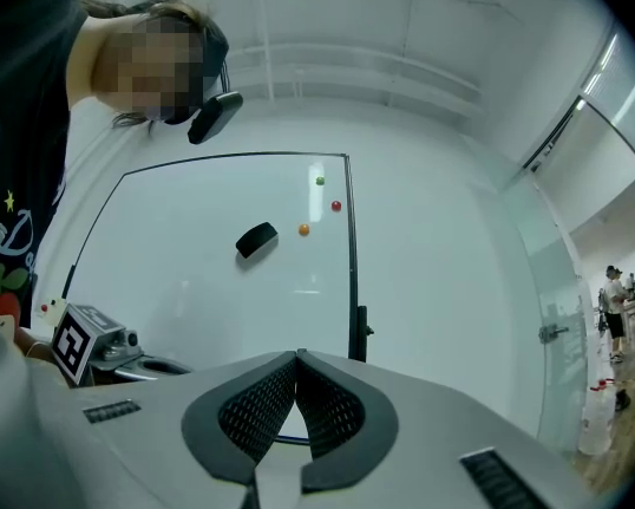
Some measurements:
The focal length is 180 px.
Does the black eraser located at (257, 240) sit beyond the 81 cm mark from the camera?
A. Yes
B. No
B.
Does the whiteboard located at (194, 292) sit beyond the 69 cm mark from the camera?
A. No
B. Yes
A.
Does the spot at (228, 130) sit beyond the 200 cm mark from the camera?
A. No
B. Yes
A.
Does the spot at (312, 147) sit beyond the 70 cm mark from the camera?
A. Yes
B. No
A.
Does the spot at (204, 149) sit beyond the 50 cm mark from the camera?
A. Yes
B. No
A.
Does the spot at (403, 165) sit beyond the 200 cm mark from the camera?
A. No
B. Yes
A.
